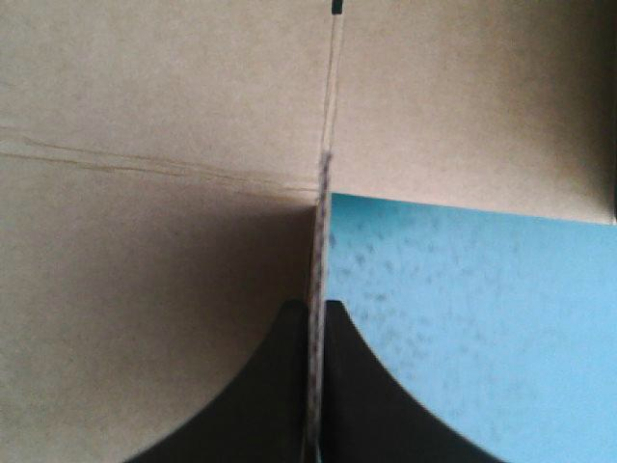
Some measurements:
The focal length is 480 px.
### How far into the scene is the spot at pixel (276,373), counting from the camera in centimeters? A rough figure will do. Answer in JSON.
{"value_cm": 8}

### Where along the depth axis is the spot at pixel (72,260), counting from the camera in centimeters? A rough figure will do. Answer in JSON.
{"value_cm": 17}

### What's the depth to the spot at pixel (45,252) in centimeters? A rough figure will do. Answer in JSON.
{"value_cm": 16}

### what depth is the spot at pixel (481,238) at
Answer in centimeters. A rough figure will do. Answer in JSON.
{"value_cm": 24}

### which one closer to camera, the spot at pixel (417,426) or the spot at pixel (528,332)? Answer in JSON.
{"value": "spot at pixel (417,426)"}

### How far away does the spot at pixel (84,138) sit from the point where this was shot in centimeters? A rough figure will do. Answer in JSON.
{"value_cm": 17}

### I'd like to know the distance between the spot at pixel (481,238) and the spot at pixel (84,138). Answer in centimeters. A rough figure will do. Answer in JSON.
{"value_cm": 18}

